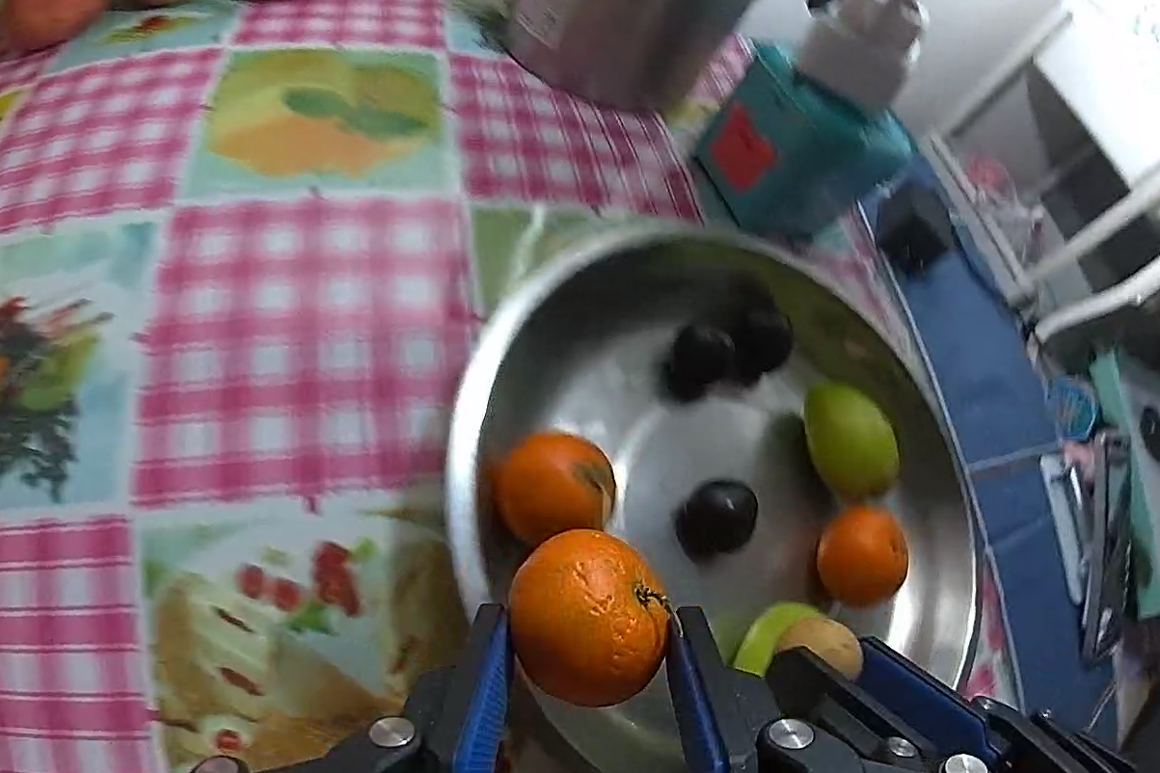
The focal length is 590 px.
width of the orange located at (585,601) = 0.033 m
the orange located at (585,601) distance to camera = 0.114 m
